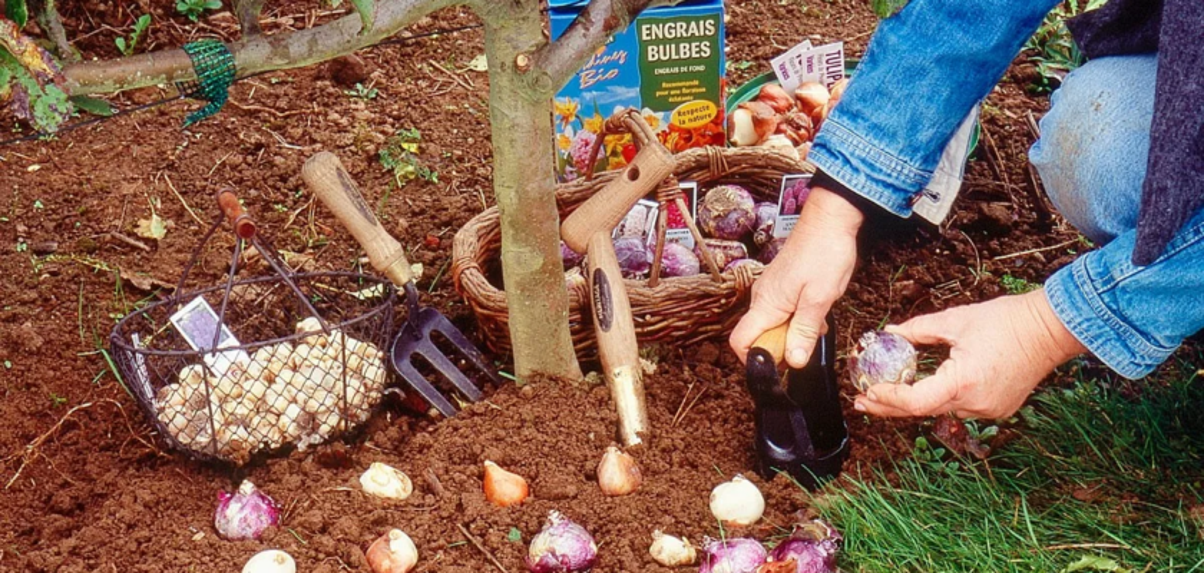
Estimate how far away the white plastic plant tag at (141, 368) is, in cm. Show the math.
Edges: (135, 333), (150, 401)
Actual size ≈ 13.6 cm
Size in the image = sqrt((150 - 135)^2 + (401 - 333)^2) = 70 px
Focal length ≈ 1040 px
Depth = focal length * actual size / size in the image = 1040 * 13.6 / 70 = 202.1 cm
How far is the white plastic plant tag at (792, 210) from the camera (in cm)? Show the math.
Edges: (796, 174), (784, 238)
Actual size ≈ 15.4 cm
Size in the image = sqrt((796 - 784)^2 + (238 - 174)^2) = 65 px
Depth = focal length * actual size / size in the image = 1040 * 15.4 / 65 = 246.4 cm
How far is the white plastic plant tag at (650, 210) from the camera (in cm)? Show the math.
Edges: (613, 237), (695, 237)
Actual size ≈ 19.4 cm
Size in the image = 695 - 613 = 82 px
Depth = focal length * actual size / size in the image = 1040 * 19.4 / 82 = 246.0 cm
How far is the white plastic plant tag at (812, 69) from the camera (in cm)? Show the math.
Edges: (772, 70), (844, 57)
Actual size ≈ 20.7 cm
Size in the image = sqrt((844 - 772)^2 + (70 - 57)^2) = 73 px
Depth = focal length * actual size / size in the image = 1040 * 20.7 / 73 = 294.9 cm
